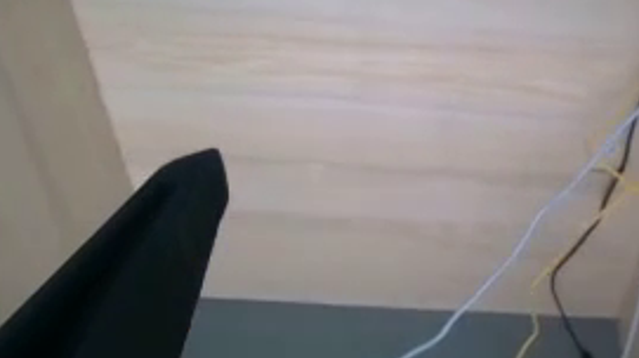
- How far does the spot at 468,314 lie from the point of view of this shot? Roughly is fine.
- Estimated at 124 cm.
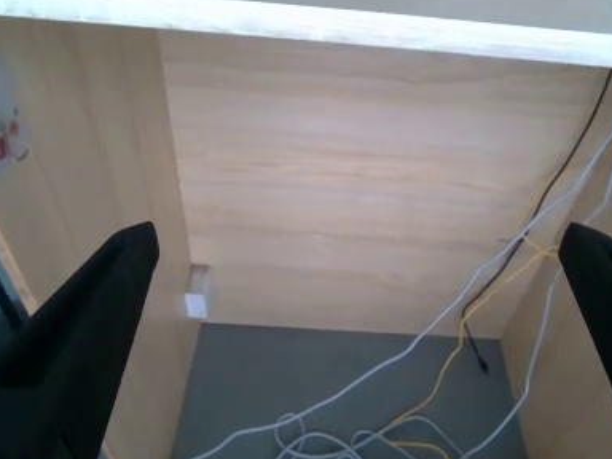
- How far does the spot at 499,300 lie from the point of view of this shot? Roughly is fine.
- Estimated at 117 cm.
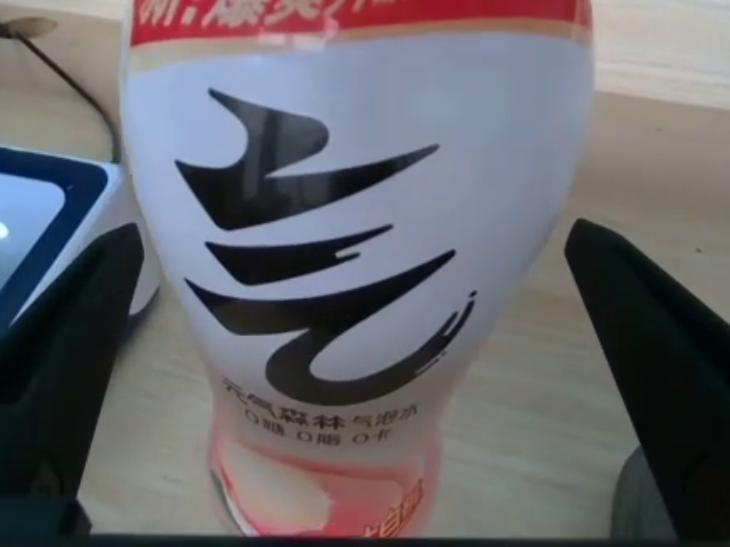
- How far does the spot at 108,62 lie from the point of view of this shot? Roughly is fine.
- Estimated at 40 cm.
